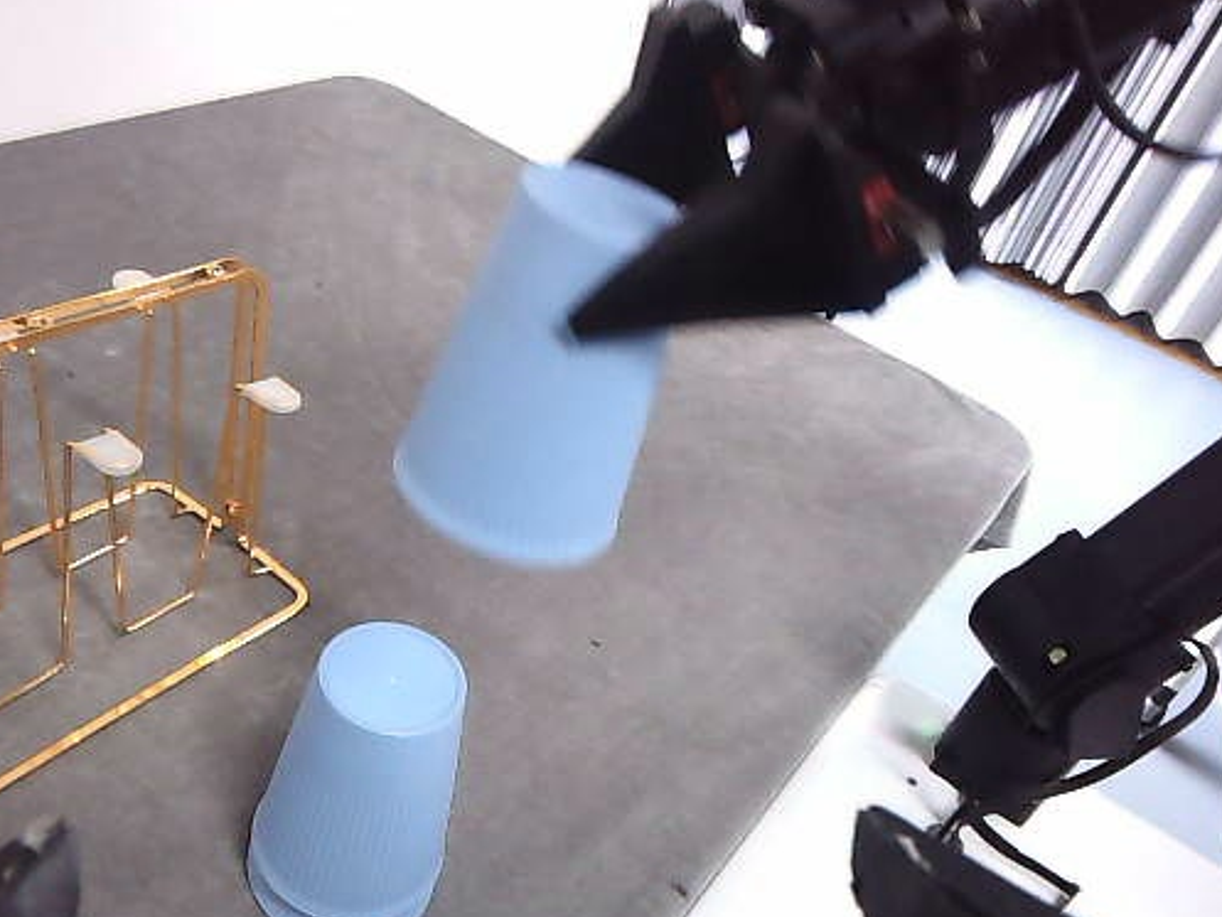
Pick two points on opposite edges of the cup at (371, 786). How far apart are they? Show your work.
Actual size: about 6.9 cm
Edge pixels: (276, 768), (447, 802)
Size in the image = sqrt((447 - 276)^2 + (802 - 768)^2) = 174 px
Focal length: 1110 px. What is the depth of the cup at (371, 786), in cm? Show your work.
Distance = focal length * actual size / size in the image = 1110 * 6.9 / 174 = 44.0 cm
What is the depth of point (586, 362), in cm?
32.8
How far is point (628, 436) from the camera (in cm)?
34.9
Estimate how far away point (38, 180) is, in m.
0.902
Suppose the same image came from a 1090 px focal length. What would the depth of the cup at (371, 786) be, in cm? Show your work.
Distance = focal length * actual size / size in the image = 1090 * 6.9 / 174 = 43.2 cm
